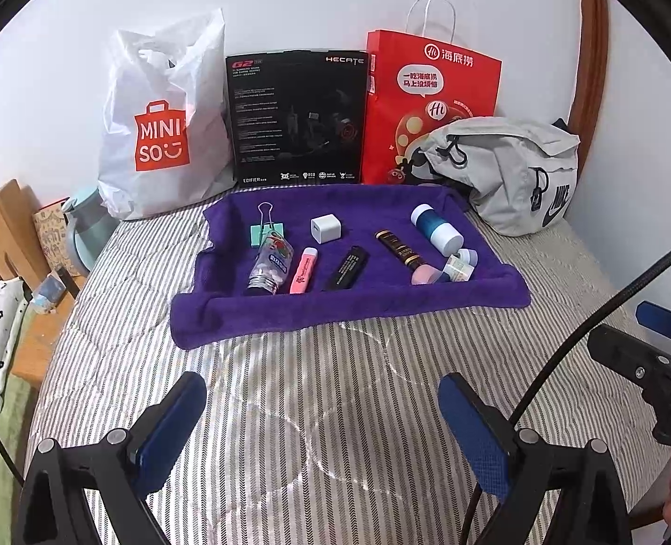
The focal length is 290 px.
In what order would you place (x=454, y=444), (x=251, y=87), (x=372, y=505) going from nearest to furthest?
1. (x=372, y=505)
2. (x=454, y=444)
3. (x=251, y=87)

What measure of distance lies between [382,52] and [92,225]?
56.7 cm

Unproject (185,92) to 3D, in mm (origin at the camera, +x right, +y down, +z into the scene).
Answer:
(-203, -256, 305)

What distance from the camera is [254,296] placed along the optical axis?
25.3cm

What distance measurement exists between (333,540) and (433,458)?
0.329ft

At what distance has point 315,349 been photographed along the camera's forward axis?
259 mm

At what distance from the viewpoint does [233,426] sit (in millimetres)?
199

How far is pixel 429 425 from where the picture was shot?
8.07 inches

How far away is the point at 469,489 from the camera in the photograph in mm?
161

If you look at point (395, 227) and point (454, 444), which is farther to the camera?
point (395, 227)

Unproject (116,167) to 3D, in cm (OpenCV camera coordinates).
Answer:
(-33.9, -17.3, 33.7)

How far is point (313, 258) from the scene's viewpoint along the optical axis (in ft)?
1.058

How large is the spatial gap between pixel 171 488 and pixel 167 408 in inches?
6.45

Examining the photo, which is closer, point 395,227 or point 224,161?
point 395,227

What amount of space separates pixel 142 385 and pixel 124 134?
357 millimetres

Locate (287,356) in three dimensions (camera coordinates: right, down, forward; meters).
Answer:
(-0.043, 0.076, 0.250)

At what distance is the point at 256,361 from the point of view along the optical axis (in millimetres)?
243

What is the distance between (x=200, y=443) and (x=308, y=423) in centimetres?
9.2

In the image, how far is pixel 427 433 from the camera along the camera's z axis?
199mm

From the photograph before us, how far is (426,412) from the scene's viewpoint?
21.4cm

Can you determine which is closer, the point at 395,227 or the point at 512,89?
the point at 395,227

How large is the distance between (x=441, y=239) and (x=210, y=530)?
37.9 centimetres

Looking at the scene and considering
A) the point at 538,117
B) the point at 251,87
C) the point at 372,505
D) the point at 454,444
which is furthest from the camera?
the point at 538,117
